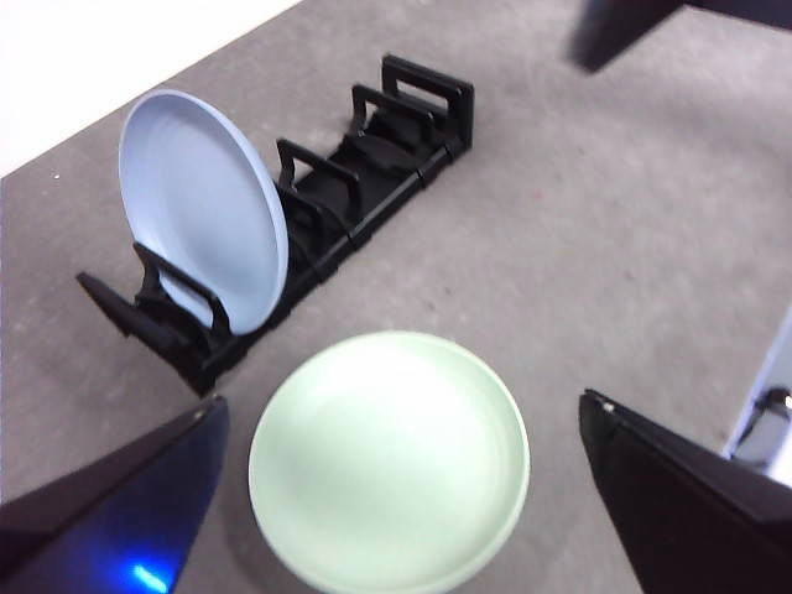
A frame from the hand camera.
(1) What's the approach distance from the fingertips to the blue plate @ (204, 204) (cm)?
Solution: 35.1 cm.
(2) How much does the wrist need to advance for the fingertips to be even with the green plate @ (390, 459) (cm)?
Solution: 23.5 cm.
(3) So is the green plate @ (390, 459) left of the fingers, or right of them?
Solution: Left.
(4) How far sideways must you move the gripper to be aligned with the blue plate @ (204, 204) (cm)?
Solution: Left by 16.7 cm.
